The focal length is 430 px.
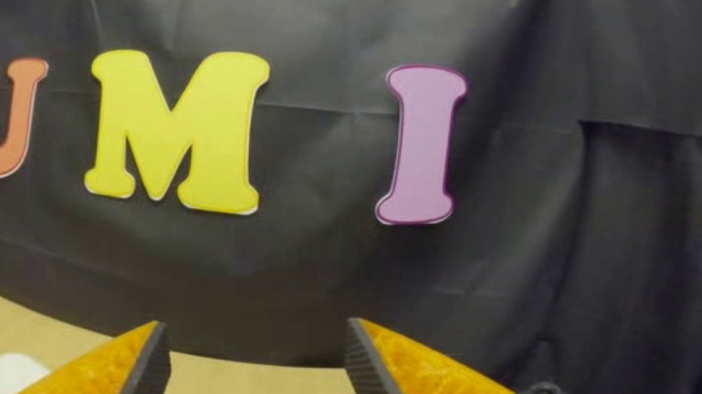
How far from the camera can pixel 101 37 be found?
66.1 cm

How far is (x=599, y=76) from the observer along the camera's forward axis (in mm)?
817

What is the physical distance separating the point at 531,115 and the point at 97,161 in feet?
2.775

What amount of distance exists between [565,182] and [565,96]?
20.3 centimetres

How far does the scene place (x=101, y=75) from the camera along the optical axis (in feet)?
2.175

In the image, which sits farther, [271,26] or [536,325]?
[536,325]

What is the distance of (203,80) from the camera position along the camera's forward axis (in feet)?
2.229

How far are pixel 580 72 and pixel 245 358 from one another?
988 mm

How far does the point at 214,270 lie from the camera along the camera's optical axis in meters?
0.728

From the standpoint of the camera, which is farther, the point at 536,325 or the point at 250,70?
the point at 536,325

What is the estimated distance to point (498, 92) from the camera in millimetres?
769

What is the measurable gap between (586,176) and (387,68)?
20.97 inches

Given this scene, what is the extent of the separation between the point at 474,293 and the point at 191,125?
0.653 metres

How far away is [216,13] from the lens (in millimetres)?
670

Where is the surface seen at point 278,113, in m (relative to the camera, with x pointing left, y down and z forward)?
(0.118, -0.161, 0.700)

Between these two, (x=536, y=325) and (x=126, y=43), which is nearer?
(x=126, y=43)

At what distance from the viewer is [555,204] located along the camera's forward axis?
2.732 feet

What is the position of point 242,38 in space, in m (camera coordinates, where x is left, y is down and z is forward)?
(0.175, -0.313, 0.679)

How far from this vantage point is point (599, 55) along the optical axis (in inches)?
31.85

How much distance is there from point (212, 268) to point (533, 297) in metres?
0.682

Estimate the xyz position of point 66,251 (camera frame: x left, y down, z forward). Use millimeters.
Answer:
(564, 133, 719)
